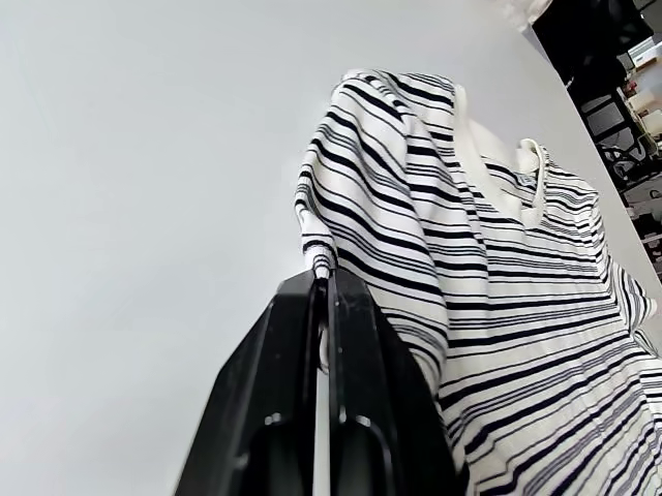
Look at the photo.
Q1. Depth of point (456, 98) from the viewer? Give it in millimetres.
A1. 195

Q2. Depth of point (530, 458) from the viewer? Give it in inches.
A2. 5.3

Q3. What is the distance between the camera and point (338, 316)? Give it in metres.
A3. 0.071

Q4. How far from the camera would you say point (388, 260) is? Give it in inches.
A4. 4.9

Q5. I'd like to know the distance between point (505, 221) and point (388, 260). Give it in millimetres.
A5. 116

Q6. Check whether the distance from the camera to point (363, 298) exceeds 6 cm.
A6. Yep.

